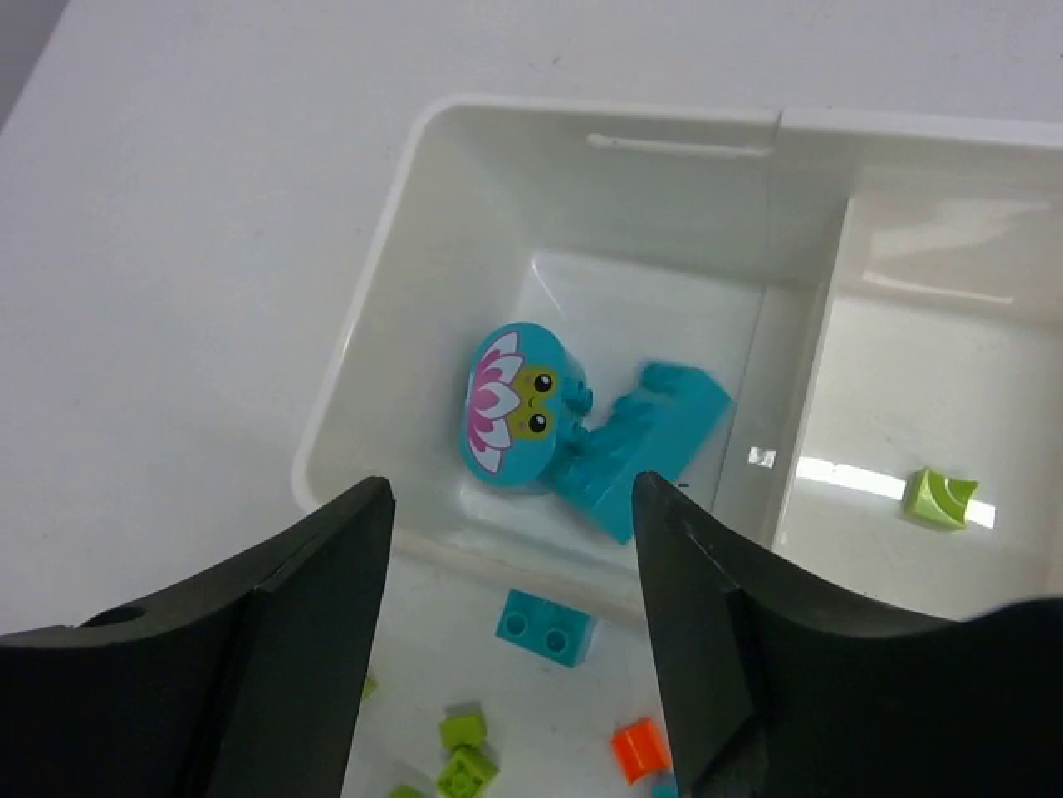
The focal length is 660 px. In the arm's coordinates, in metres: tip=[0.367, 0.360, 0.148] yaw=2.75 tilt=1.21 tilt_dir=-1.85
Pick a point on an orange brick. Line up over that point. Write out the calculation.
Orange brick: at (640, 748)
Spot straight below the gripper: (610, 542)
Gap right in the image ≈ 0.007 m
Gap up in the image ≈ -0.073 m
Image right, in the arm's axes = (cos(yaw), sin(yaw)) = (cos(2.75), sin(2.75)) = (-0.924, 0.382)
Image up, in the arm's axes = (-sin(yaw), cos(yaw)) = (-0.382, -0.924)
Move = gap right * image right + gap up * image up = 0.007 * (-0.924, 0.382) + (-0.073) * (-0.382, -0.924) = (0.021, 0.070) m
Target = tip + move = (0.367, 0.360) + (0.021, 0.070) = (0.388, 0.430) m
Length of the move = sqrt(0.021^2 + 0.070^2) = 0.073 m
Lined up before moving (within 0.02 m)? 0.073 >= 0.02, so no
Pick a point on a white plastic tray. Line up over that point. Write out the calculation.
White plastic tray: at (881, 328)
Spot straight below the gripper: (610, 542)
Gap right in the image ≈ 0.107 m
Gap up in the image ≈ 0.072 m
Image right, in the arm's axes = (cos(yaw), sin(yaw)) = (cos(2.75), sin(2.75)) = (-0.924, 0.382)
Image up, in the arm's axes = (-sin(yaw), cos(yaw)) = (-0.382, -0.924)
Move = gap right * image right + gap up * image up = 0.107 * (-0.924, 0.382) + 0.072 * (-0.382, -0.924) = (-0.126, -0.026) m
Target = tip + move = (0.367, 0.360) + (-0.126, -0.026) = (0.241, 0.334) m
Length of the move = sqrt((-0.126)^2 + (-0.026)^2) = 0.129 m
Lined up before moving (within 0.02 m)? 0.129 >= 0.02, so no
